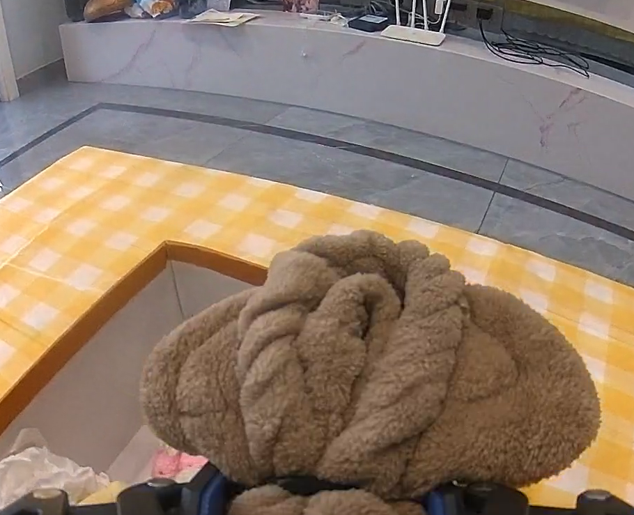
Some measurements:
Camera distance of the spot at column 584, row 251 (metres)? Number only.
1.21
What's the distance to the spot at column 143, row 502 from the camera position (metres)? Number only.
0.08
Distance from camera to the spot at column 275, row 211: does it exceed 0.4 meters?
Yes.
